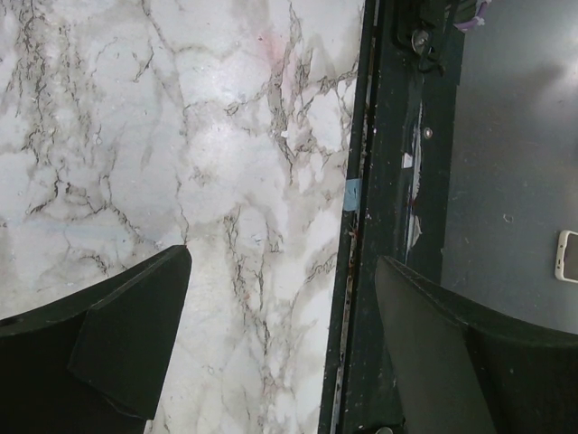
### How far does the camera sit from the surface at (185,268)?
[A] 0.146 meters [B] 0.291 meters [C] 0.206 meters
A

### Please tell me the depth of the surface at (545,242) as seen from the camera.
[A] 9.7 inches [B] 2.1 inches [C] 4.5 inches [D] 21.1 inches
D

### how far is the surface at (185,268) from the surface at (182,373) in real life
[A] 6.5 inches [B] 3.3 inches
A

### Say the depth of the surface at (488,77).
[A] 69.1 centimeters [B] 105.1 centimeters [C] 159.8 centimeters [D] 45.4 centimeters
D

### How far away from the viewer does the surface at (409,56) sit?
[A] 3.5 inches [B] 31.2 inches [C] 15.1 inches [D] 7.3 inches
C

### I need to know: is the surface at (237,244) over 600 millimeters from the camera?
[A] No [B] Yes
A

